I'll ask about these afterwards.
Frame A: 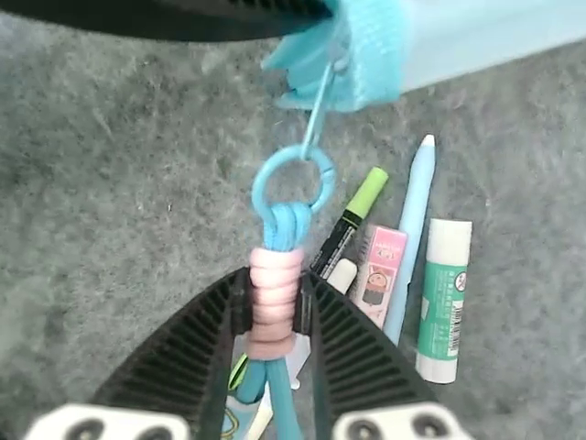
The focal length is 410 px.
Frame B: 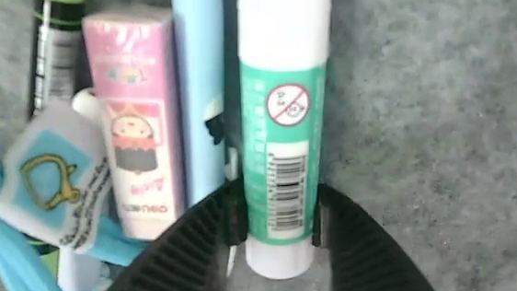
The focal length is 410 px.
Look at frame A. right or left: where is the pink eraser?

right

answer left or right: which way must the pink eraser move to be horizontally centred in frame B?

right

